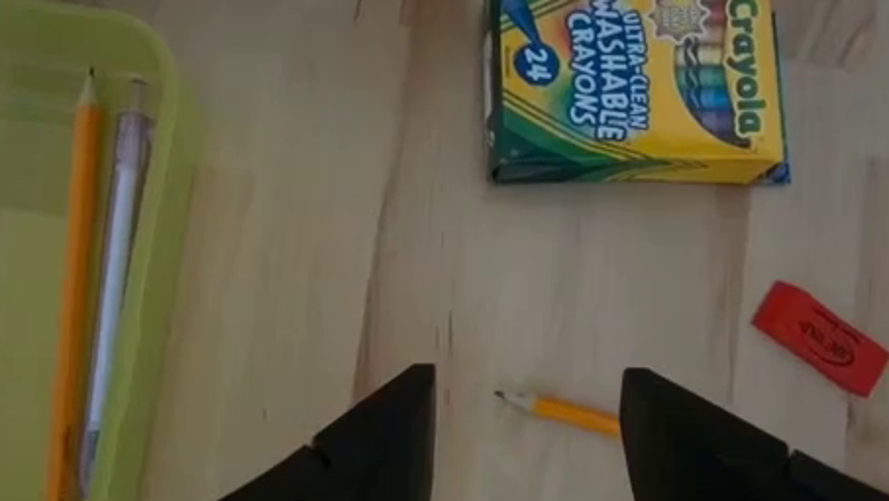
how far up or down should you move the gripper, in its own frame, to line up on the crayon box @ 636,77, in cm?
5.0 cm up

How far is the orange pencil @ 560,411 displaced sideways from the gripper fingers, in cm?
1.7 cm to the right

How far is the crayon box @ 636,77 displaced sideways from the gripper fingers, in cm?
4.4 cm to the right

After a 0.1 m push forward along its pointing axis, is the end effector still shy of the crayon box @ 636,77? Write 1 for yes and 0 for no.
1

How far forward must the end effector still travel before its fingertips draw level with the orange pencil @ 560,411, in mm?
100 mm

